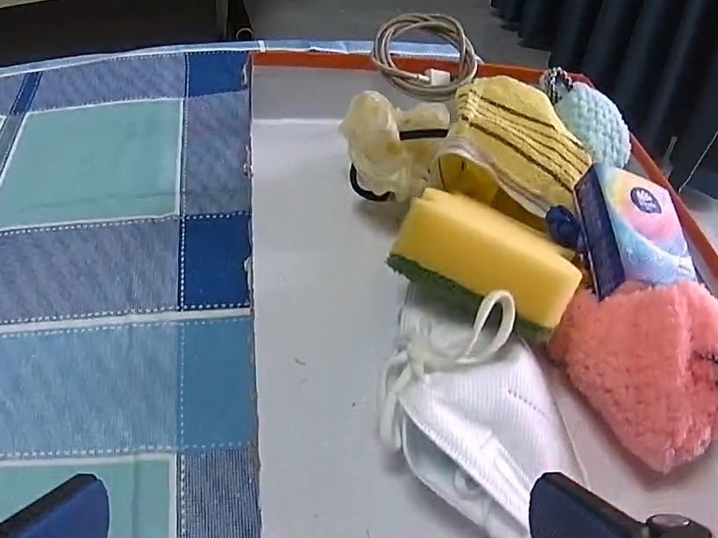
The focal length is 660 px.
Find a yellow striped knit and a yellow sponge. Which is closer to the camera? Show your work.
Yellow striped knit: pixel (515, 139), depth ≈ 29.8 cm
Yellow sponge: pixel (486, 263), depth ≈ 23.0 cm
Compare the depths: 23.0 < 29.8
Answer: yellow sponge
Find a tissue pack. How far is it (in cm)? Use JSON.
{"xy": [629, 232], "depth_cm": 27.2}
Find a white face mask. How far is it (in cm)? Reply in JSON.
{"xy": [482, 424], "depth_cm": 22.3}
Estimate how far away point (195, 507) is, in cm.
23.7
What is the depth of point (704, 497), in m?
0.245
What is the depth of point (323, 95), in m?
0.402
